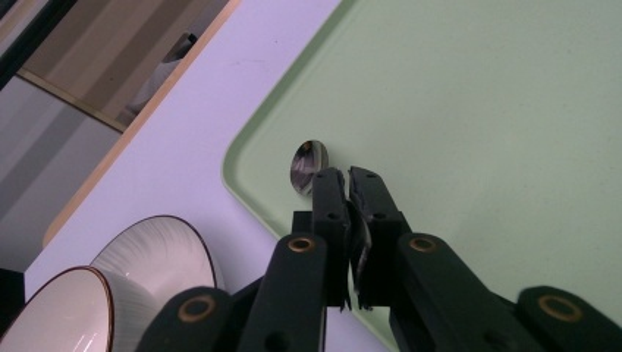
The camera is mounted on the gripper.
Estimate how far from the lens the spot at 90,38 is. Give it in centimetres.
115.1
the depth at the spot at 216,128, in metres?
0.308
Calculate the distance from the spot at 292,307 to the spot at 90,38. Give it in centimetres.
145.7
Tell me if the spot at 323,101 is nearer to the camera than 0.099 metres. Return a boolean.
False
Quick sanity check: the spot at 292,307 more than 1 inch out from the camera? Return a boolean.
True
